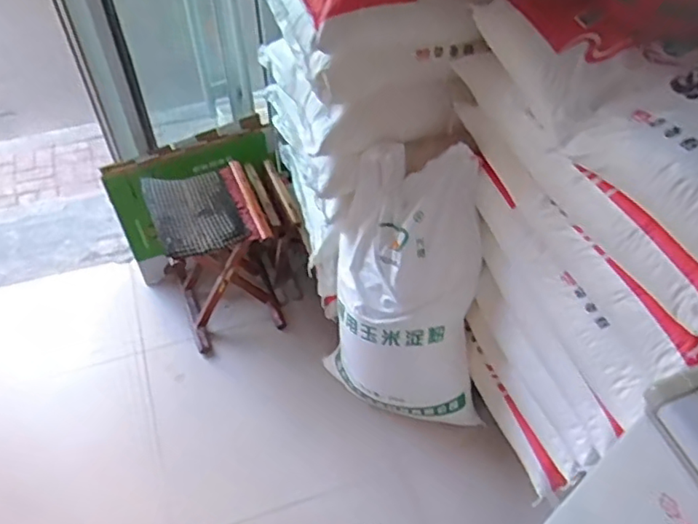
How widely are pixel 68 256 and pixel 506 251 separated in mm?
1691

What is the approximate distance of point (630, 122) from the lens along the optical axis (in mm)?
916

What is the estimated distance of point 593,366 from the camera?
1.103 m

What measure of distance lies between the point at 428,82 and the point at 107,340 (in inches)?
49.13

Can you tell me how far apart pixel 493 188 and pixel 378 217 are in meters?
0.304

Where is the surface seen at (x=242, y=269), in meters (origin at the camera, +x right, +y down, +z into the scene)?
(-0.379, 0.028, 2.087)

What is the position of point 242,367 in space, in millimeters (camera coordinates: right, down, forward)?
(-351, 348, 1915)

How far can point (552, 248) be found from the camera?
3.860 feet

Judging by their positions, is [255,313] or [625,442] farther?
[255,313]

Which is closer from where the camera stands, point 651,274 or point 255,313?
point 651,274

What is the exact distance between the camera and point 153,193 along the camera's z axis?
1.748 metres

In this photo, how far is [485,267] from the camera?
1453 mm

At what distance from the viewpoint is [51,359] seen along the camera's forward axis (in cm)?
180.3

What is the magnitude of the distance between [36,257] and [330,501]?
1513 millimetres

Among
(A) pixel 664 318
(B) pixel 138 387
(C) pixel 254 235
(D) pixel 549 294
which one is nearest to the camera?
(A) pixel 664 318

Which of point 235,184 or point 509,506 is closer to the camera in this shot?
point 509,506

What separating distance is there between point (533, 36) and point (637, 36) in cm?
19.7

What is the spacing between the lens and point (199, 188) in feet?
5.769

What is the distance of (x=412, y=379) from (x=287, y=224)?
1.885 ft

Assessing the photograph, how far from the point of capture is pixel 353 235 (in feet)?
5.092

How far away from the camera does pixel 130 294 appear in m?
1.994

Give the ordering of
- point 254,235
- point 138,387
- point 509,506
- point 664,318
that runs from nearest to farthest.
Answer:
point 664,318, point 509,506, point 254,235, point 138,387

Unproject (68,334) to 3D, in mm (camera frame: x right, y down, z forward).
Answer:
(-889, 230, 1869)
